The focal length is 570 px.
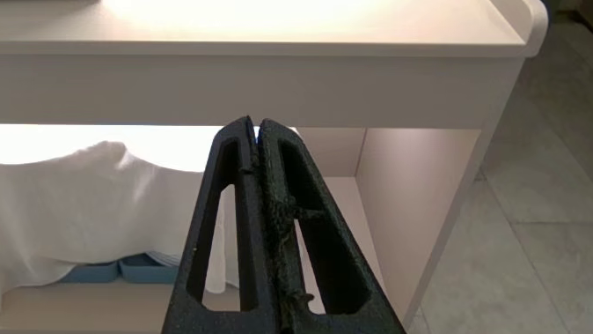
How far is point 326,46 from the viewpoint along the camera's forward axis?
1.754 feet

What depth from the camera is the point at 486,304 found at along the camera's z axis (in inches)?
57.29

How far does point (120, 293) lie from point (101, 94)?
1.426 feet

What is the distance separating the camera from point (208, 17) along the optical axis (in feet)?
1.811

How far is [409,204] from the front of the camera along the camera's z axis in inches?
33.30

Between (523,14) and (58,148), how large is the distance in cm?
57.2

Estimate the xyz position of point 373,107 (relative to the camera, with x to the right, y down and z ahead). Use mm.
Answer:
(73, -58, 594)

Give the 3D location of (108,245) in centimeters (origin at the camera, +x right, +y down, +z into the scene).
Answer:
(-27.7, 11.6, 81.9)

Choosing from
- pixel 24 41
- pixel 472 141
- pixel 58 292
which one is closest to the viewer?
pixel 24 41

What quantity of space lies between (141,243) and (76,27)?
39.8 cm

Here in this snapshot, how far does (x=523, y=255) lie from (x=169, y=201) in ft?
3.673

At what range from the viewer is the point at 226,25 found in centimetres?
54.2

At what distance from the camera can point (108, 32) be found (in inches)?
20.14

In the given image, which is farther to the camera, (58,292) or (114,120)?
(58,292)

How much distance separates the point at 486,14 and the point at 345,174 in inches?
22.95

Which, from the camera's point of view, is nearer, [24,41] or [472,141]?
[24,41]

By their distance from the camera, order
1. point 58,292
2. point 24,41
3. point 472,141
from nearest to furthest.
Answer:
point 24,41, point 472,141, point 58,292

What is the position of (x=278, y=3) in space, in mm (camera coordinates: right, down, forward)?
(-20, -163, 584)

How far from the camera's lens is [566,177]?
1.829m

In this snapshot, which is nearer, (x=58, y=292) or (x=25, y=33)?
(x=25, y=33)

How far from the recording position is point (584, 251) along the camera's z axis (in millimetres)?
1629

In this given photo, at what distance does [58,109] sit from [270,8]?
0.764ft

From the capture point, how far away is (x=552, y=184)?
5.886 feet
